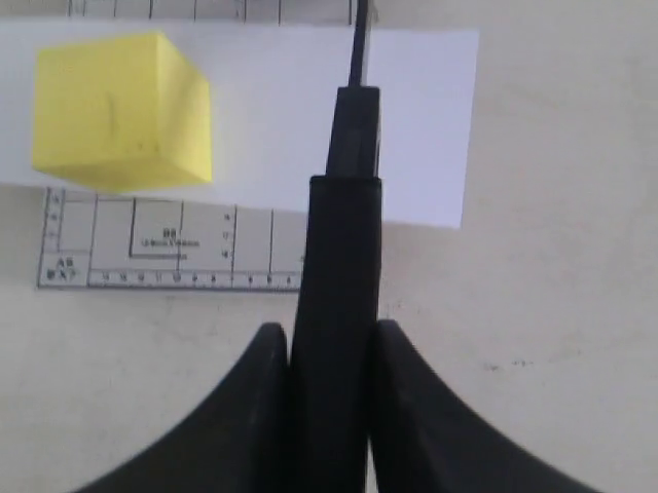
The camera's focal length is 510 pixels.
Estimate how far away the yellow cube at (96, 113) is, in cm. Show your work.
Actual size ≈ 7.8 cm
Opposite edges: (34, 115), (209, 110)
Size in the image = √((209 − 34)² + (115 − 110)²) = 175 px
Depth = focal length × actual size ÷ size in the image = 510 × 7.8 ÷ 175 = 22.7 cm
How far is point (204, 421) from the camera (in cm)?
7.3
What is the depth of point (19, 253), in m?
0.32
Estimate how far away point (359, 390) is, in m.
0.09
